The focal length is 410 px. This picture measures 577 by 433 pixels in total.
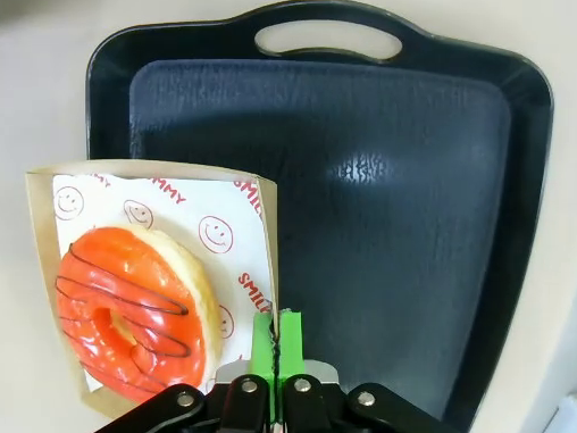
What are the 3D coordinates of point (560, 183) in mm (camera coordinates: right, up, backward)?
(200, 25, -256)

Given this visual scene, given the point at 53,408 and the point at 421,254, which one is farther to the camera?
the point at 53,408

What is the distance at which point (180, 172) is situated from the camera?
15.8 cm

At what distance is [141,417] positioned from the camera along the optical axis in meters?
0.090

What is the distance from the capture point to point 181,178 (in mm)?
159

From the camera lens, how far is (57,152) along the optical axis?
0.261m

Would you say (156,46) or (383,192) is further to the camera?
(383,192)

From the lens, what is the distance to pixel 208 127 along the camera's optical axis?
24.9cm

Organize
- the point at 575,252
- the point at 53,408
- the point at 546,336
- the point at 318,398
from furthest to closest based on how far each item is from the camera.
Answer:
1. the point at 53,408
2. the point at 546,336
3. the point at 575,252
4. the point at 318,398

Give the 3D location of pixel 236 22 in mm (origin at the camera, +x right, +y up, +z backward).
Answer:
(-27, 106, -207)

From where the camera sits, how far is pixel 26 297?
0.298 m

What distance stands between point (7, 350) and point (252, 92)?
0.330 m

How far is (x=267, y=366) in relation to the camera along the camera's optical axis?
11.9cm

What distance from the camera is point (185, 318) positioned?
0.158 metres

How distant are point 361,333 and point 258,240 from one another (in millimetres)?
163

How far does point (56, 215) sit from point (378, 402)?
169 millimetres

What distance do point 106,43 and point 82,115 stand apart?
0.064m

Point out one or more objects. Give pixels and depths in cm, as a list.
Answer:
- skewed box [149,169]: 16.1 cm
